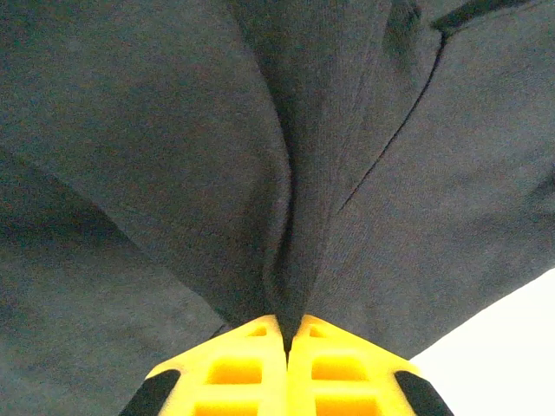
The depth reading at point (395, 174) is 5.0 inches.
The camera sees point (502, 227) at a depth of 5.6 inches.
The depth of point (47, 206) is 4.8 inches.
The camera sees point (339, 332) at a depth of 3.1 inches.
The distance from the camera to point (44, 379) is 5.4 inches.
